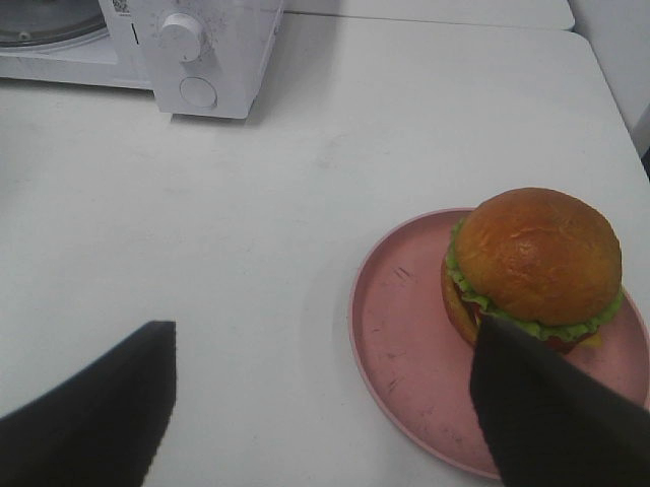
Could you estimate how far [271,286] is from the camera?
412mm

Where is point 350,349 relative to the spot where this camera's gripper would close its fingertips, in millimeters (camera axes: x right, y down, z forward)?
(19, 63, 258)

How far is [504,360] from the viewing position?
0.103m

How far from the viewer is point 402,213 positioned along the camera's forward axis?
46.3cm

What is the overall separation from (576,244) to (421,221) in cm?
14.3

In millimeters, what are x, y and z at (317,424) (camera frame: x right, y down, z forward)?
(-5, 135, 343)

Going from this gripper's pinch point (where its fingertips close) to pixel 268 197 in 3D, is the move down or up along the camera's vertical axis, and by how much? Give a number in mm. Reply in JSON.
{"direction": "up", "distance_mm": 56}

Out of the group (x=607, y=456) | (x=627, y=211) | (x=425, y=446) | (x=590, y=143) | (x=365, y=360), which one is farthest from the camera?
(x=590, y=143)

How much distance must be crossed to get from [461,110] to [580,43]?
21.9 centimetres

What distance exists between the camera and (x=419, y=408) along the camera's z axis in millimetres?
345

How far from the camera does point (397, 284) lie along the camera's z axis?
40.5 cm

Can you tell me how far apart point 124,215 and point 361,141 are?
241 mm

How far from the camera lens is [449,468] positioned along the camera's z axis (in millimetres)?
326

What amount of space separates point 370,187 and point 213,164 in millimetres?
156

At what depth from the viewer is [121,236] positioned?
0.443 m

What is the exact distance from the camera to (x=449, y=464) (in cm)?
30.8

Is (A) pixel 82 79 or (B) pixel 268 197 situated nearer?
(B) pixel 268 197

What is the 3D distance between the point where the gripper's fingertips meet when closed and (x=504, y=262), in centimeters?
22.1

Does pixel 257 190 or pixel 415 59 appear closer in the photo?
pixel 257 190

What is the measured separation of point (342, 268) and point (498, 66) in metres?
0.353

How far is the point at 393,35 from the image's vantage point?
0.656m

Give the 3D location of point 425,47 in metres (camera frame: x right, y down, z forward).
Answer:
(0.125, -0.221, 0.638)

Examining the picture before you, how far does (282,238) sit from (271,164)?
0.310 feet

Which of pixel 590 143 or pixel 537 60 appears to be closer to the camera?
pixel 590 143

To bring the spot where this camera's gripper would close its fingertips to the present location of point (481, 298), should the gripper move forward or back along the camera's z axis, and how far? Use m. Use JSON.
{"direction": "forward", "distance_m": 0.211}

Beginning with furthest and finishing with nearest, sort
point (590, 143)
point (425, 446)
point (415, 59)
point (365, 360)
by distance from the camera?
1. point (415, 59)
2. point (590, 143)
3. point (365, 360)
4. point (425, 446)

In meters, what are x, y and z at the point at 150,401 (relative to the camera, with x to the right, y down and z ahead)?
(-0.035, 0.035, 0.102)
